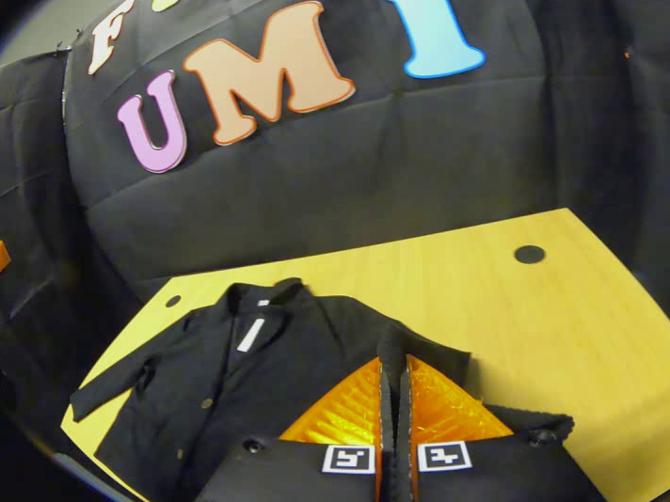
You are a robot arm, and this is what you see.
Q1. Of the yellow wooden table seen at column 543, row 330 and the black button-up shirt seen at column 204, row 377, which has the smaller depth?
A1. The yellow wooden table.

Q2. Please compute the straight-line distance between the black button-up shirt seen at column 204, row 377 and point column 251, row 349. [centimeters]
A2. 10.3 centimeters.

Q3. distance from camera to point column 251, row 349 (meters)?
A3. 0.488 meters.

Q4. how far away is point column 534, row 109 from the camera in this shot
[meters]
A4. 0.473 meters.

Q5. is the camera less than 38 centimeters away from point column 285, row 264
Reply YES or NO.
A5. NO.

